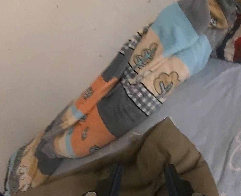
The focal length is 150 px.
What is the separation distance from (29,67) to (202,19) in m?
0.996

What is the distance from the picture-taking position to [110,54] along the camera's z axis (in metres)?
0.882

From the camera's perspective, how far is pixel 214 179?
18.5cm

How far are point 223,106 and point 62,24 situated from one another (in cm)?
91.0

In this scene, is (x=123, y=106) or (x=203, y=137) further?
(x=123, y=106)

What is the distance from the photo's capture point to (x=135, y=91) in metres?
0.449

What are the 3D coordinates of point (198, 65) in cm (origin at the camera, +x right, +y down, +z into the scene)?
(23.5, -11.2, 40.9)

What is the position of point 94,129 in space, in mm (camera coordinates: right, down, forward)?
(-90, 100, 477)

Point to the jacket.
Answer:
(157, 155)

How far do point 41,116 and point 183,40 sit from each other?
3.447ft

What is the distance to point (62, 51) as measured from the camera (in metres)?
0.847

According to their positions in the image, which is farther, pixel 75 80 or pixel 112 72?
pixel 75 80

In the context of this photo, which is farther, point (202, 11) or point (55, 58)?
point (55, 58)

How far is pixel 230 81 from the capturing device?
34.2cm

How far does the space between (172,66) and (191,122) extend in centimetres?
17.6

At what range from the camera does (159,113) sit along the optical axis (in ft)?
1.425

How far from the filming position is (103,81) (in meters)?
0.600

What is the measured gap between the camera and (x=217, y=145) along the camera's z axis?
0.756ft
